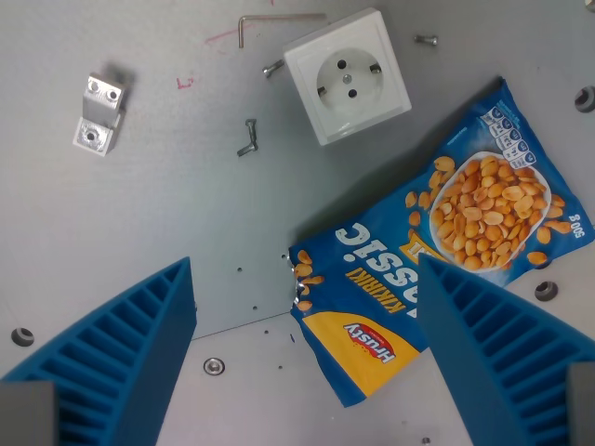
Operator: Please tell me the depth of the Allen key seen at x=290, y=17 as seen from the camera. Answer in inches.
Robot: Measured from the camera, the Allen key seen at x=290, y=17 is 12.0 inches away.
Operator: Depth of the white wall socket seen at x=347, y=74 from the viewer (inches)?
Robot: The white wall socket seen at x=347, y=74 appears at a camera distance of 11.8 inches.
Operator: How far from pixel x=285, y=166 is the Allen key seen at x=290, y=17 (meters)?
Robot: distance from the Allen key seen at x=290, y=17 to pixel x=285, y=166 is roughly 0.084 meters
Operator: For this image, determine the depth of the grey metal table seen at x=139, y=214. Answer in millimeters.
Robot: The grey metal table seen at x=139, y=214 sits 350 millimeters from the camera.
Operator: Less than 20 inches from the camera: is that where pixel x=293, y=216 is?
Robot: Yes
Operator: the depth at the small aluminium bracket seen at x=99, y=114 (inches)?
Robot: The small aluminium bracket seen at x=99, y=114 sits 12.2 inches from the camera.
